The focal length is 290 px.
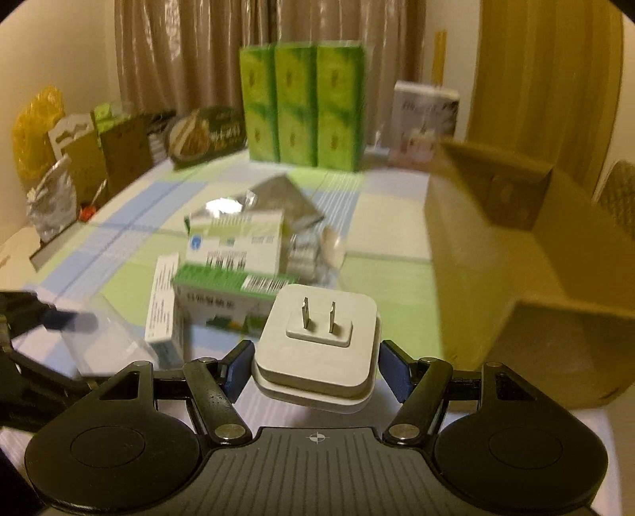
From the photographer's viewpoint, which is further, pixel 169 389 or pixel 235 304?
pixel 235 304

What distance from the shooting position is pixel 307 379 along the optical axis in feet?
0.36

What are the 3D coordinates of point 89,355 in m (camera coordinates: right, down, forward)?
(-0.160, 0.057, 0.160)

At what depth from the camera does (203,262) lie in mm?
302

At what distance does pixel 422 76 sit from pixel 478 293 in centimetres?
142.1

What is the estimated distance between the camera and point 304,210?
0.41 m

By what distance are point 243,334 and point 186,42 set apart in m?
1.75

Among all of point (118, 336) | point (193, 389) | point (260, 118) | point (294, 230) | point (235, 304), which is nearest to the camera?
point (193, 389)

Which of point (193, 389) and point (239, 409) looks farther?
point (239, 409)

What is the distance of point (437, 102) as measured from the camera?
0.47 meters

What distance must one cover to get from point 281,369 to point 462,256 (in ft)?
0.60

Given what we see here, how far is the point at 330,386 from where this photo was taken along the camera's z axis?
0.359 ft

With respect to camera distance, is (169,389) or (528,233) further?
(528,233)

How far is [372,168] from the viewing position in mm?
591

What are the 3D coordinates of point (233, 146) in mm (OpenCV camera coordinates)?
(-199, -309, 656)

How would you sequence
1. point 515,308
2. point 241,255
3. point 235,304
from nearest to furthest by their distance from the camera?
point 515,308
point 235,304
point 241,255

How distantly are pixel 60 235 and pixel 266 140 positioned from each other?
31.89 inches

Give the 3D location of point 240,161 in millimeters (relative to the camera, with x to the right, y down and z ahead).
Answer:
(-171, -257, 629)

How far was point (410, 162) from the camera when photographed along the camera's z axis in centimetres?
57.3

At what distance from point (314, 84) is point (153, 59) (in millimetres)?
1564

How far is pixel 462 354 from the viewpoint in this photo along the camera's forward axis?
7.63 inches

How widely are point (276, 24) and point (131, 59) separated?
0.99 m

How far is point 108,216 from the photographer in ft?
1.51
